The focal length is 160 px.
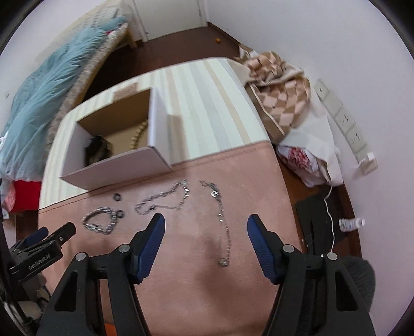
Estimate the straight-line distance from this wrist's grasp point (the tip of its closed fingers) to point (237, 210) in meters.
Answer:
0.083

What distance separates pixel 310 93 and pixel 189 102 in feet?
1.886

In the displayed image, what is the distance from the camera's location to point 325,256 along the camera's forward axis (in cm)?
5.5

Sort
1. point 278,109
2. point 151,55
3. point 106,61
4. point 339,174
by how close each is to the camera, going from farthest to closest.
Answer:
1. point 106,61
2. point 151,55
3. point 278,109
4. point 339,174

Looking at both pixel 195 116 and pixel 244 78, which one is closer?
pixel 195 116

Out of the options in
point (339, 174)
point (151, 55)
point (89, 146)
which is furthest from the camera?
point (151, 55)

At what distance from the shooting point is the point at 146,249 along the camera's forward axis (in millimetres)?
71

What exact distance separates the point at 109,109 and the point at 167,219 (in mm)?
211

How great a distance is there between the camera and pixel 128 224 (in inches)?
8.26

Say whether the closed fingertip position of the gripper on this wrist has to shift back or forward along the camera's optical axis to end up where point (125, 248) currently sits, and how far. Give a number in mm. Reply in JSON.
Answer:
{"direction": "back", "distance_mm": 61}

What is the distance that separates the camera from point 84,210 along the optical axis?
226 mm

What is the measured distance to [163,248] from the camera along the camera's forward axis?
7.58 inches

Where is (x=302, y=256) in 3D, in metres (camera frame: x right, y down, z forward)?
(0.046, 0.039, 0.059)

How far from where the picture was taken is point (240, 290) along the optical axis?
16.1cm

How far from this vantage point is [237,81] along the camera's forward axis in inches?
11.62

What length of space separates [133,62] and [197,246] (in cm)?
187.3

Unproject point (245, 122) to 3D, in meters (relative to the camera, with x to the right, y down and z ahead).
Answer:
(0.067, -0.088, 0.250)

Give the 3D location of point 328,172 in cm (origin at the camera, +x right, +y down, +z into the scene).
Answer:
(43.7, -1.1, 44.8)

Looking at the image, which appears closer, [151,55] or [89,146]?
[89,146]

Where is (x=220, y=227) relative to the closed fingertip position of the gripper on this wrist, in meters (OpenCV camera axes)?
(0.018, 0.029, 0.067)

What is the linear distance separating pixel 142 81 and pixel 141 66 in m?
1.272

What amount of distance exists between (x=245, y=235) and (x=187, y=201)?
0.294ft

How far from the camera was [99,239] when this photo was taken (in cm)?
20.4

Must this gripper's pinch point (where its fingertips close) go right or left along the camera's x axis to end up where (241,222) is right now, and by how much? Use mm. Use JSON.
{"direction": "right", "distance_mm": 44}

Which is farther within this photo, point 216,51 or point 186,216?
point 216,51

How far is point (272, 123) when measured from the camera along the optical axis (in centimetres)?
57.1

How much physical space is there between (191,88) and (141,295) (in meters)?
0.382
